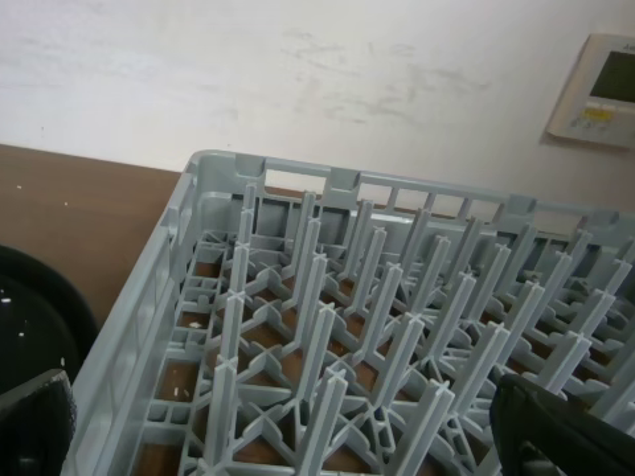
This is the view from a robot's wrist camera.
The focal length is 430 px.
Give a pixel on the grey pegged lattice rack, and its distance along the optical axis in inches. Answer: x=386, y=317, 13.4 inches
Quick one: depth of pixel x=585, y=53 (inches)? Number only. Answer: 21.6
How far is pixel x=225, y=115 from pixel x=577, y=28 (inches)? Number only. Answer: 17.4
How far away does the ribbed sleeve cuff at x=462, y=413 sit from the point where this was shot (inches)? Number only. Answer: Not found.
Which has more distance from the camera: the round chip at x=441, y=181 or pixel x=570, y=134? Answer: No round chip in this image.
